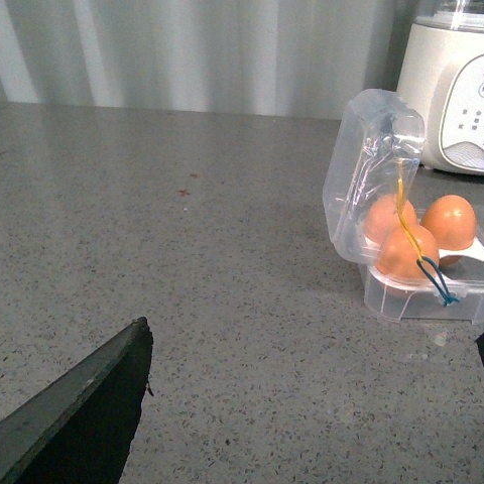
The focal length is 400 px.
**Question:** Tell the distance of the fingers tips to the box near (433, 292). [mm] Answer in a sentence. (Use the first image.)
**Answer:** I'd put it at 182 mm.

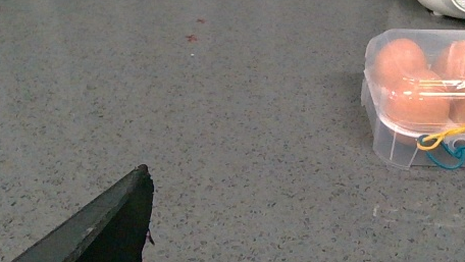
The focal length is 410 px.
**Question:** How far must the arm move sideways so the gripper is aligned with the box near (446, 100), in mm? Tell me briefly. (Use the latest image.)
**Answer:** Should be 97 mm to the right.

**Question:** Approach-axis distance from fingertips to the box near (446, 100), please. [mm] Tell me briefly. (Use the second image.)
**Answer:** 147 mm in the pointing direction.

